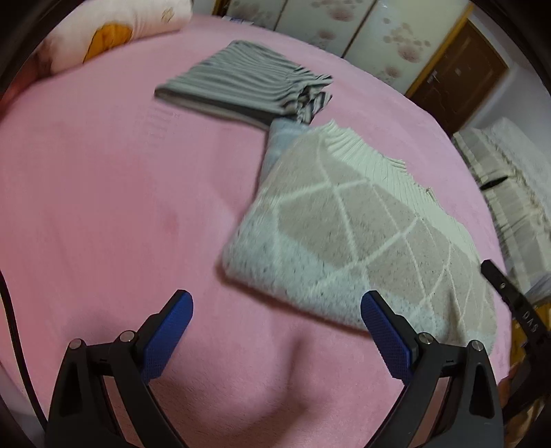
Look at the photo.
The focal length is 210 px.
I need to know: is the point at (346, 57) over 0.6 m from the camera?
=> yes
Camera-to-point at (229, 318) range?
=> Somewhere near 0.128 m.
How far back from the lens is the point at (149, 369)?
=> Depth: 0.056 m.
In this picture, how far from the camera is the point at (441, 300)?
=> The depth is 0.164 m.
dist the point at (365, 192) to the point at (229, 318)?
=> Just about 0.175 m.
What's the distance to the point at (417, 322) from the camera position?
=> That's 0.147 m.
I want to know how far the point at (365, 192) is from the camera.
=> About 0.204 m from the camera.
